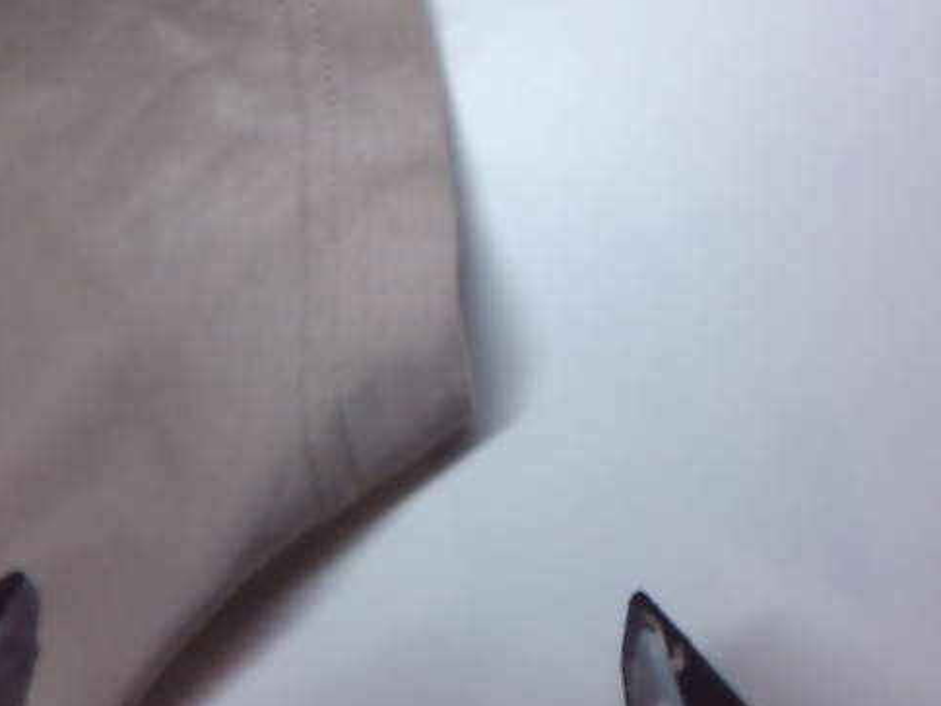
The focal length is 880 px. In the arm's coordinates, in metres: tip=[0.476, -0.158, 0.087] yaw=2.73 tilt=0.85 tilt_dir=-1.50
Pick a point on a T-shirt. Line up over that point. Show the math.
T-shirt: pixel (68, 225)
Spot straight below the gripper: (486, 553)
Gap right in the picture ≈ -0.090 m
Gap up in the picture ≈ 0.056 m
Picture right, in the arm's axes = (cos(yaw), sin(yaw)) = (cos(2.73), sin(2.73)) = (-0.916, 0.400)
Picture up, in the arm's axes = (-sin(yaw), cos(yaw)) = (-0.400, -0.916)
Move = gap right * picture right + gap up * picture up = -0.090 * (-0.916, 0.400) + 0.056 * (-0.400, -0.916) = (0.060, -0.087) m
Goal = tip + move = (0.476, -0.158) + (0.060, -0.087) = (0.536, -0.245) m
Length of the move = sqrt(0.060^2 + (-0.087)^2) = 0.106 m
Lined up to begin with (within 0.02 m)? 0.106 >= 0.02, so no
